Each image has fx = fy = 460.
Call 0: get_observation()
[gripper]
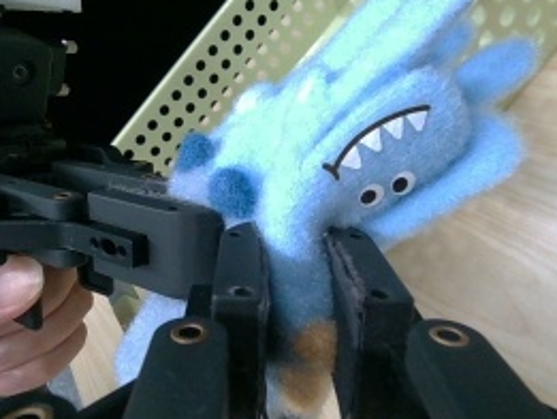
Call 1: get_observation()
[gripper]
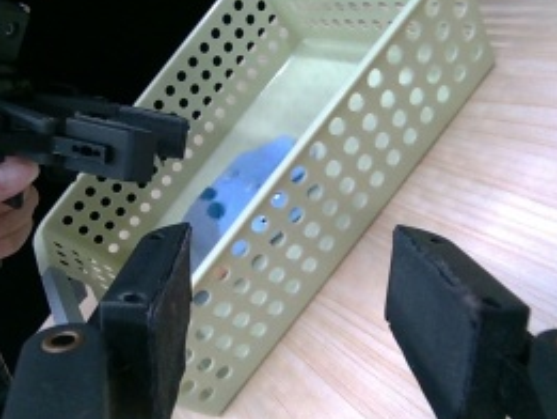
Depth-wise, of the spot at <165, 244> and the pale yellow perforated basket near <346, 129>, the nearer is the spot at <165, 244>.
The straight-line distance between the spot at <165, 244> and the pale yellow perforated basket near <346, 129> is 0.158 m.
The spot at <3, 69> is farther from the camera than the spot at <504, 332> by 0.176 m.
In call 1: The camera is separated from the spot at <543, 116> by 0.246 m.
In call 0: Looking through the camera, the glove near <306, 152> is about 0.097 m away.
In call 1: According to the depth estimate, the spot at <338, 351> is 0.243 m from the camera.
